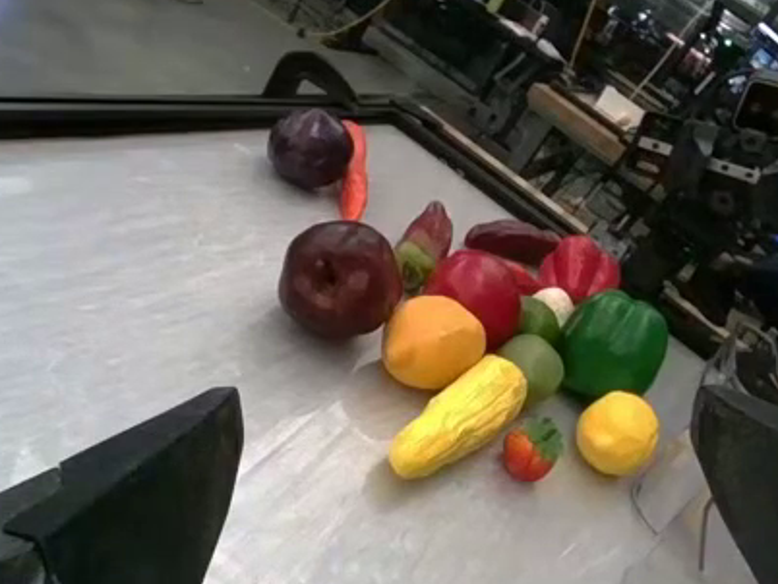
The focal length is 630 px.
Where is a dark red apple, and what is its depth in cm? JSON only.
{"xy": [339, 277], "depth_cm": 33.7}
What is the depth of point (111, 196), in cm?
37.2
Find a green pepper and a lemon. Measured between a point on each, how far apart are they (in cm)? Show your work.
Green pepper: at (612, 343), depth ~ 43.5 cm
Lemon: at (616, 432), depth ~ 38.9 cm
Difference across the image ~ 5.4 cm
Depth difference = 43.5 - 38.9 = 4.6 cm
Distance = sqrt(difference across the image**2 + depth difference**2) = sqrt(5.4**2 + 4.6**2) = 7.1 cm
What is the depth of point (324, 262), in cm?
33.5
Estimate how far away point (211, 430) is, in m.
0.094
